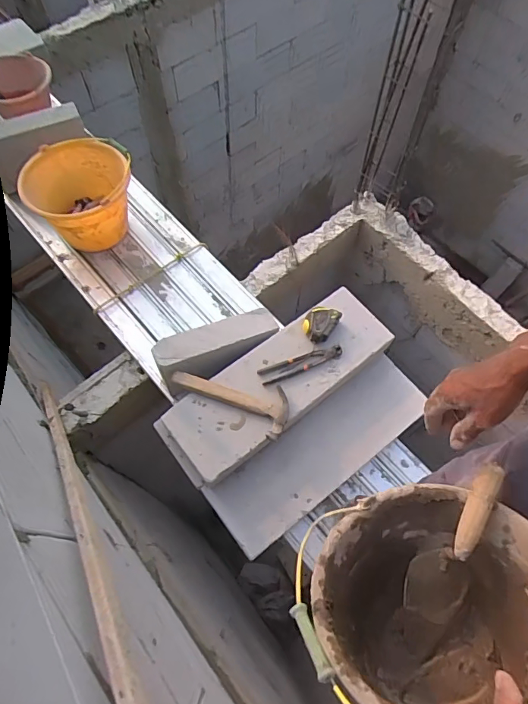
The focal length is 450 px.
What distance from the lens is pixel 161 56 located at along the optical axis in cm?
232.8

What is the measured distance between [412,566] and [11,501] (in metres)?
0.537

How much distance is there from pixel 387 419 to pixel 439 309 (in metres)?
0.520

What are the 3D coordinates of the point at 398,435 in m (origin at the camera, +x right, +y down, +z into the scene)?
(0.343, 0.211, 1.140)

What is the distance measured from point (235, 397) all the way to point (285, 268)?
1.834 ft

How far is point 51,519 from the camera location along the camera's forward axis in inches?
25.18

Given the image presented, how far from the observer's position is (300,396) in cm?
105.8

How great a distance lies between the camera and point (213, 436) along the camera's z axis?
1.020 meters

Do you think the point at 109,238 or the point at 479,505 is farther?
the point at 109,238

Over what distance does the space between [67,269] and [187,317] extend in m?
0.410

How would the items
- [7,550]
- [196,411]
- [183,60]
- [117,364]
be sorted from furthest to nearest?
[183,60]
[117,364]
[196,411]
[7,550]

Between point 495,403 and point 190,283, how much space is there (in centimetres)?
101.9

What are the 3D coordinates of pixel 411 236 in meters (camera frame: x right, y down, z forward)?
(0.481, -0.377, 1.461)

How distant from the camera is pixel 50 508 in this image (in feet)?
2.185

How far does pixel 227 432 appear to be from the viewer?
1021mm

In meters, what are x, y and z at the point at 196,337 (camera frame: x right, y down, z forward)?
(-0.164, -0.034, 1.082)

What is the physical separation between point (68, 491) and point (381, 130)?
3.915 ft

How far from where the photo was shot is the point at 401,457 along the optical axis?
114.6cm

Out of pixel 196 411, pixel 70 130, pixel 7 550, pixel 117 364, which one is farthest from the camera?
pixel 70 130

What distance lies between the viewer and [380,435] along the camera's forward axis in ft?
3.705

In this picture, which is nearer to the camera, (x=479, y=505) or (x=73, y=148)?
(x=479, y=505)

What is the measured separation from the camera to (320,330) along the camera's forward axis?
110.9 centimetres
